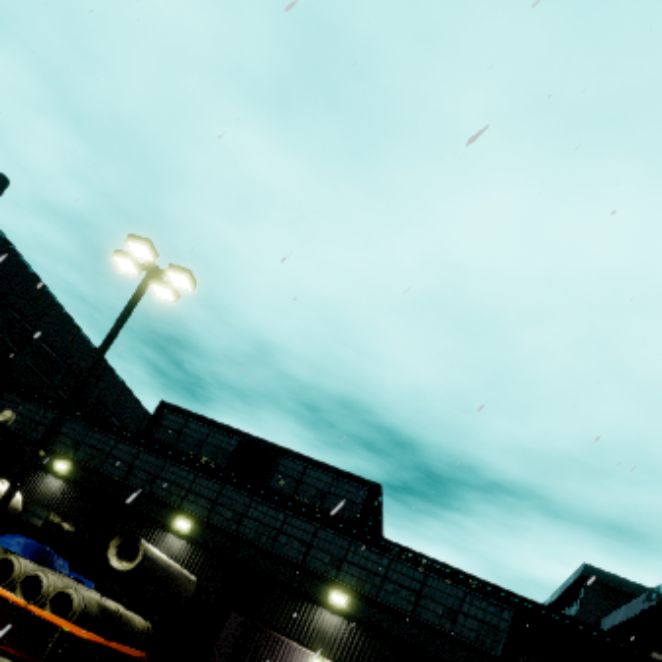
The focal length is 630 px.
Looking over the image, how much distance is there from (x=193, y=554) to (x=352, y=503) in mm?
6906

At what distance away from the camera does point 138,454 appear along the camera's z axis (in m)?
23.8

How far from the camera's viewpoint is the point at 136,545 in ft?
56.1

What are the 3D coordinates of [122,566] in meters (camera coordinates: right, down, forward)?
(-5.78, 6.55, 16.11)

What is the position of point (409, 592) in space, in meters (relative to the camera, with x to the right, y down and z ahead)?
(2.41, 8.57, 20.24)

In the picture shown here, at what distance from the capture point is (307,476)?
25.9 metres

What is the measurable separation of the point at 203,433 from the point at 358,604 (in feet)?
35.6

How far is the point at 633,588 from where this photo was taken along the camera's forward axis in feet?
124

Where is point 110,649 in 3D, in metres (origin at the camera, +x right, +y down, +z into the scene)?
(-5.33, 7.73, 13.87)

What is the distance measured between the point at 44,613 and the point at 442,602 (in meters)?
12.5

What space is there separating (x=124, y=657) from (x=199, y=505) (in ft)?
26.0

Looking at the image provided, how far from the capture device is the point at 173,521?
868 inches

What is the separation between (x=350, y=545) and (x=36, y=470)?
13.0 metres

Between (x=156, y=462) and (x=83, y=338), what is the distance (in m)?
20.2

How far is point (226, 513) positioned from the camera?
22.2 m

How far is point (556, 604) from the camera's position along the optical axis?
151ft

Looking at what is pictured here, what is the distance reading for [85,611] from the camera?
1541 centimetres

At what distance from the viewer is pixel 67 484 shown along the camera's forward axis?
2326 centimetres
